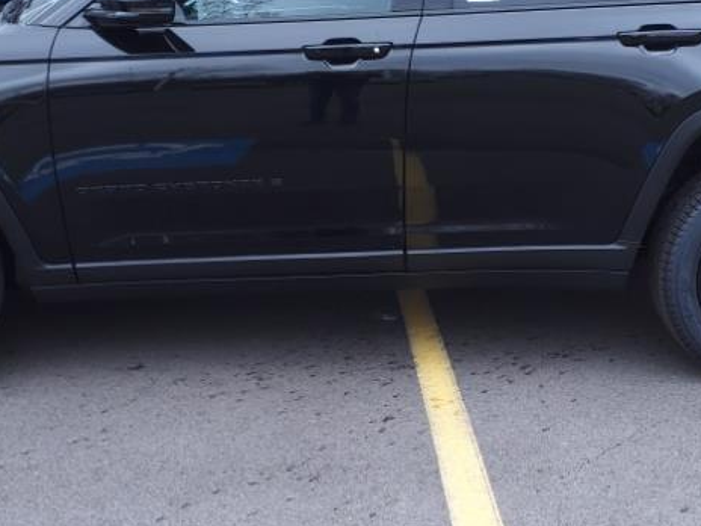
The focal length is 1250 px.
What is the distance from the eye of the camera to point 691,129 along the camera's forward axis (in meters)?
4.17

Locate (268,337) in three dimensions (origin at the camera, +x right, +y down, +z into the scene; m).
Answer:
(-0.32, 0.29, 4.94)

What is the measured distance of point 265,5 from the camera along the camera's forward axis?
4.20 metres

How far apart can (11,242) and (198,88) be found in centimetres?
83

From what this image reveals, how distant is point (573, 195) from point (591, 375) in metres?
0.70

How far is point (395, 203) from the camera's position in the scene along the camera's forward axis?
167 inches

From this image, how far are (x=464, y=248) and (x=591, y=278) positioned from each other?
1.53 feet

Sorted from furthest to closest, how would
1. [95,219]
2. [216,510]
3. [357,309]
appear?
1. [357,309]
2. [95,219]
3. [216,510]

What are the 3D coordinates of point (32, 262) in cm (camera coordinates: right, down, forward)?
(-108, 0, 425)

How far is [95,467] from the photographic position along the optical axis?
3825 millimetres

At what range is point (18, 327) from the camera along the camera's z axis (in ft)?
16.8

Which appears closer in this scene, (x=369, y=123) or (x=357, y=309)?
(x=369, y=123)

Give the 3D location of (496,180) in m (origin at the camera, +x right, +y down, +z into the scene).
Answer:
(0.50, -0.28, 4.23)

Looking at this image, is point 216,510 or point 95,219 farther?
point 95,219

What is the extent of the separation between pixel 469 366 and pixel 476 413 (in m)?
0.44

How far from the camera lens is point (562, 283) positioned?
4413mm

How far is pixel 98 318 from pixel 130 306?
0.64ft

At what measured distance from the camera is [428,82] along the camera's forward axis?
412 cm

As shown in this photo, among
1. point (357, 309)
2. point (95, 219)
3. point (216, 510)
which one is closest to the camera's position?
point (216, 510)

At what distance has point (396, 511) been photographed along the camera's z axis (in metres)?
3.53

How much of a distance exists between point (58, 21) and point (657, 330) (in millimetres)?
2630

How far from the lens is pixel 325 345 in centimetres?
487

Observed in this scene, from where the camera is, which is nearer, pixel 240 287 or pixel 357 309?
pixel 240 287
